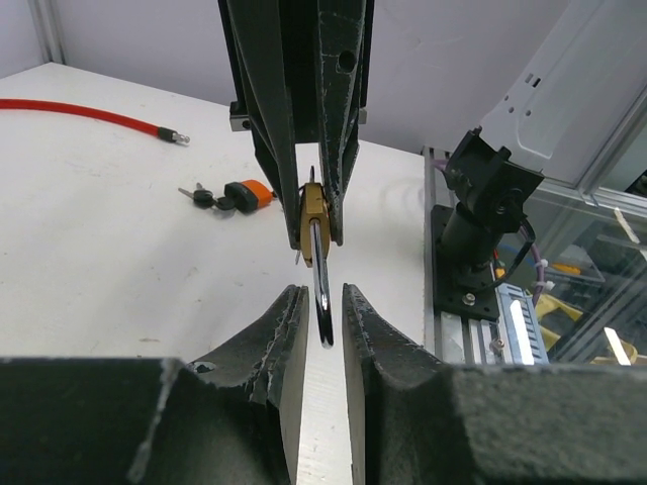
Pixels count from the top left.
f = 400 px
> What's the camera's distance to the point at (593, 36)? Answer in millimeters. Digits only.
314
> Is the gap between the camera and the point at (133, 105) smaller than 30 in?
Yes
